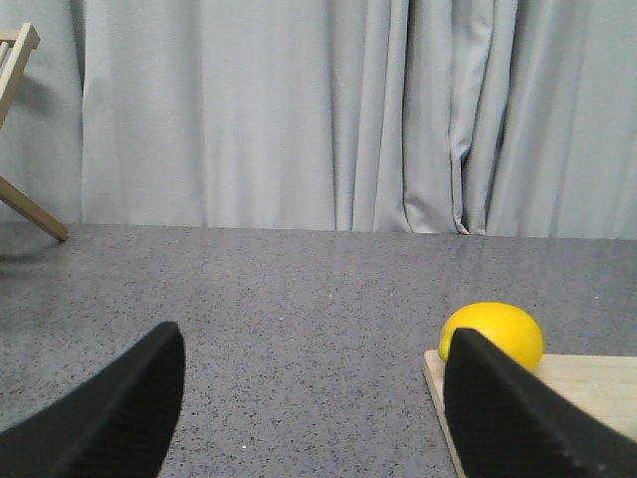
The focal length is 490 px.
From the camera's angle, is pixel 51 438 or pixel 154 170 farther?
pixel 154 170

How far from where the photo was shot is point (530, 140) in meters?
0.72

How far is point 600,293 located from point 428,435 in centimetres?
35.4

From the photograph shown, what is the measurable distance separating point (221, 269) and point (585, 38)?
1.974 ft

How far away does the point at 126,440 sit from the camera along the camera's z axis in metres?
0.08

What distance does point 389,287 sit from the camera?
0.59 metres

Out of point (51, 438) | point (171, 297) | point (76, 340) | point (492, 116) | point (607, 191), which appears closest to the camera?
point (51, 438)

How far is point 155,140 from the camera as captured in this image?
2.298ft

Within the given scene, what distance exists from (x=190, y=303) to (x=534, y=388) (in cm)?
49.4

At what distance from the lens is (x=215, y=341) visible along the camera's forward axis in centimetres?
47.7

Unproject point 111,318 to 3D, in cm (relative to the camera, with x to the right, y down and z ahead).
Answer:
(-21.3, 10.2, 50.8)

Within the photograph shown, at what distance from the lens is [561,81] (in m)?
0.71

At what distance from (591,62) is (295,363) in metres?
0.61

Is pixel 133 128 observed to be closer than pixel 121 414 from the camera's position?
No

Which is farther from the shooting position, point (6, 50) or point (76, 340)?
point (6, 50)

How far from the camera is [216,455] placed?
35.0 cm

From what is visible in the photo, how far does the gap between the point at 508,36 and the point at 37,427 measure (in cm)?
70.1

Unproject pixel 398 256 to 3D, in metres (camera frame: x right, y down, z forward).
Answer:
(0.110, 0.052, 0.678)

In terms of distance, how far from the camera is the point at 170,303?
1.771 feet

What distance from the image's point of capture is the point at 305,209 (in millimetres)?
746

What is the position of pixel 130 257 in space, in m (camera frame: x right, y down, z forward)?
(-0.245, 0.050, 0.642)

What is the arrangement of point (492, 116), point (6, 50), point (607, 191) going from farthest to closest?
point (607, 191)
point (492, 116)
point (6, 50)

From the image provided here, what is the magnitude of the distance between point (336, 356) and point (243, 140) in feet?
1.23
